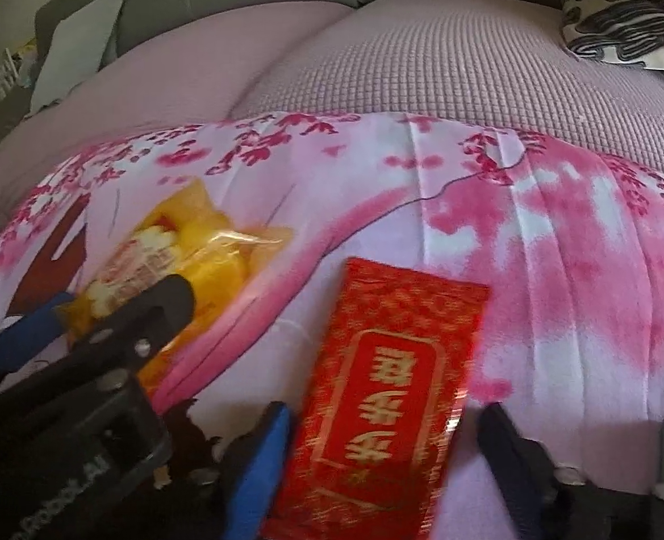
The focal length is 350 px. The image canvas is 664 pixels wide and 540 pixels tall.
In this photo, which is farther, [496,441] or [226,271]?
[226,271]

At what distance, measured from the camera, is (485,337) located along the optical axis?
0.400ft

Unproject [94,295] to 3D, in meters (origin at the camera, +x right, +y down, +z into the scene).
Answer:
(-0.093, 0.006, 0.112)

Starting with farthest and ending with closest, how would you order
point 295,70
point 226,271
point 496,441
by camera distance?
1. point 295,70
2. point 226,271
3. point 496,441

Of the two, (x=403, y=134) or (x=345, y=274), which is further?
(x=403, y=134)

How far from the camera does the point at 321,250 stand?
6.29 inches

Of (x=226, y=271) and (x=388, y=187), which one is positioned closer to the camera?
(x=226, y=271)

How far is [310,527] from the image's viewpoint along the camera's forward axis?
89mm

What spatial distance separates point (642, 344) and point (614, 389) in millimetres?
28

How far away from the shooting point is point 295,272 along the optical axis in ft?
0.51

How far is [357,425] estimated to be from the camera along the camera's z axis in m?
0.11

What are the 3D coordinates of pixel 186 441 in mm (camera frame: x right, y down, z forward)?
(-62, 66, 121)

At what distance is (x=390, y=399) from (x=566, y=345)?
0.07 meters

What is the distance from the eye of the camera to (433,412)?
10.4 cm

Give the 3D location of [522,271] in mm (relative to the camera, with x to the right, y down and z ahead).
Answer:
(81, -1, 134)

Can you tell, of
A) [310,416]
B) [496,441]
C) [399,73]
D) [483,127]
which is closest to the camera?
[496,441]

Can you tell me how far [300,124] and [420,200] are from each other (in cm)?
11.1

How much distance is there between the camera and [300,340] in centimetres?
13.7

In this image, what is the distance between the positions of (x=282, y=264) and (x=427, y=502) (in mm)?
115

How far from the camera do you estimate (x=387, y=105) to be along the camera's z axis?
241mm

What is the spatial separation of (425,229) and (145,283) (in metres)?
0.12

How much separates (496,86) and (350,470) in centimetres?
28.1

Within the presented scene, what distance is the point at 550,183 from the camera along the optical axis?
0.16 metres
